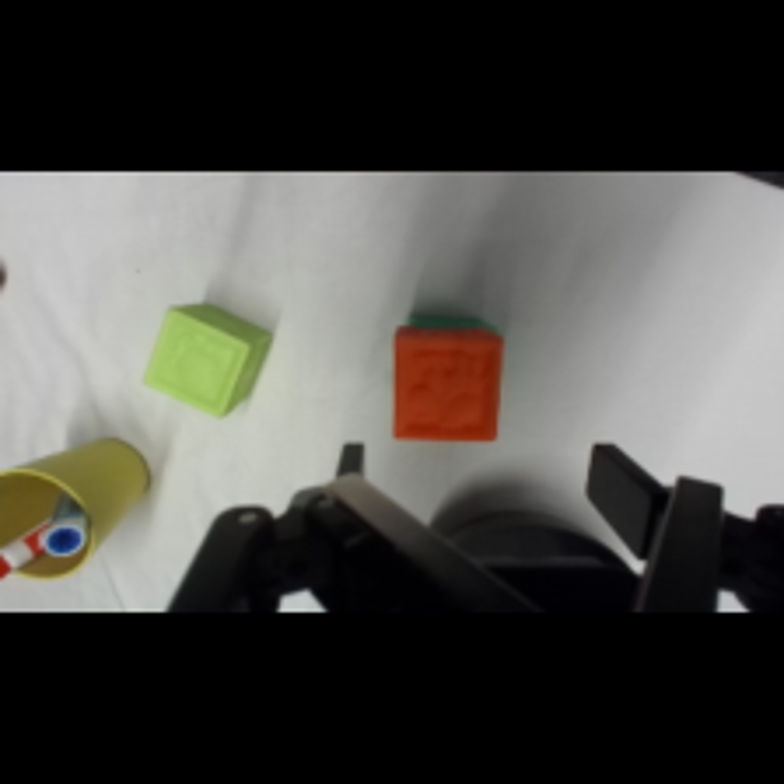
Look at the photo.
### If the picture were reflected across its vertical centre line, is the small plain orange-red cube at column 446, row 383 then to the left or right of the paler lime-green cube at column 204, row 358?
Left.

### Suppose a toss meant for the paler lime-green cube at column 204, row 358 hit the small plain orange-red cube at column 446, row 383 instead. Did it go wide to the left or right of the target, as seen by the camera?
Right.

